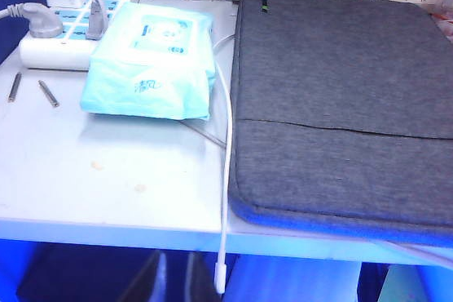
Lateral shift needed to align the end effector with the power strip at 68,32? In cm, please. Return JSON. Count right as positive.
Answer:
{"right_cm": -16.0}
Would the tool's pointing direction hit within 5 cm of the pale blue wipes packet at 151,62? Return JSON.
Answer:
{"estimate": false}
Right or left: which way to slide the gripper toward the gray bag at 345,107? Return JSON.
Answer:
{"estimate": "right"}
Please estimate how far the gray bag at 345,107 lies ahead of the gripper tips along its pointing axis. In cm, please. Return JSON.
Answer:
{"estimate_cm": 25.3}
How much reach is still needed along the approach axis to get level with the pale blue wipes packet at 151,62? In cm, please. Return JSON.
Answer:
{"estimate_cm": 26.0}
Checking: how far is the power strip at 68,32 from my camera right now? In cm, please. Return JSON.
Answer:
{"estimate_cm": 42.6}
